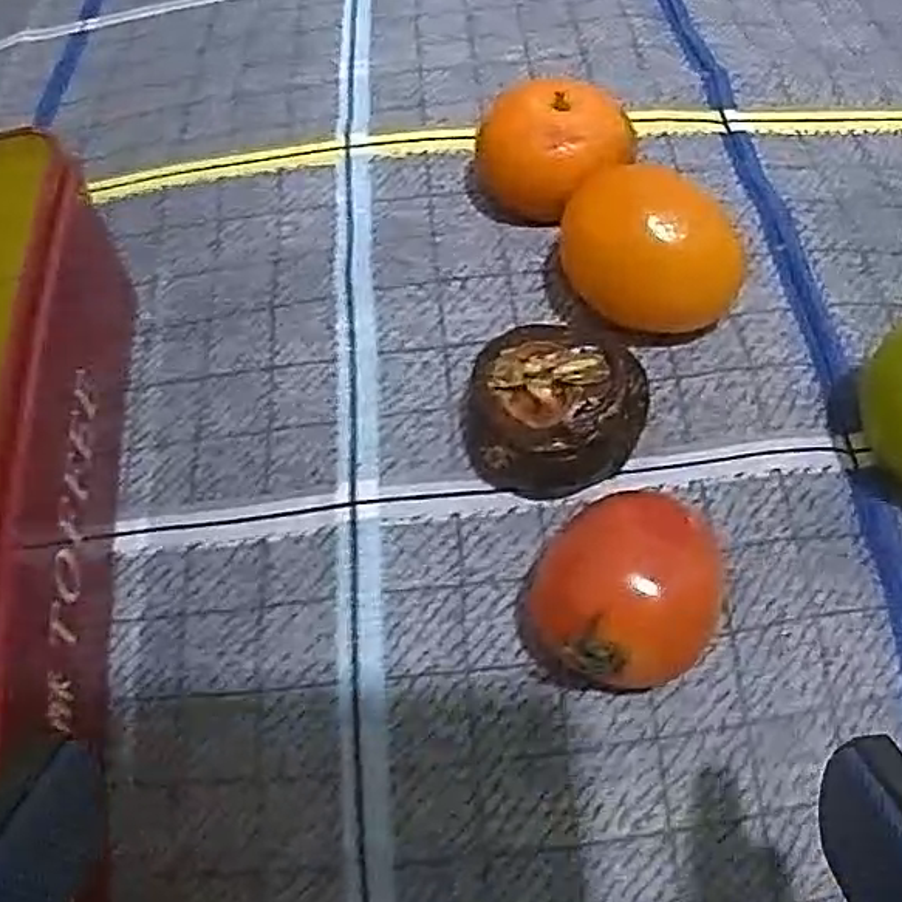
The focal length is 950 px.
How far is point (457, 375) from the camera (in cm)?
20.7
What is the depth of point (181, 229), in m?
0.24
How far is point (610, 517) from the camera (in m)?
0.15
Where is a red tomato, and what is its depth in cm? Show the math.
Location: (621, 602)
Endpoints: (583, 679), (674, 498)
Size in the image = √((674 - 583)² + (679 - 498)²) = 203 px
True size ≈ 3.4 cm
Depth = focal length × true size / size in the image = 950 × 3.4 / 203 = 15.9 cm
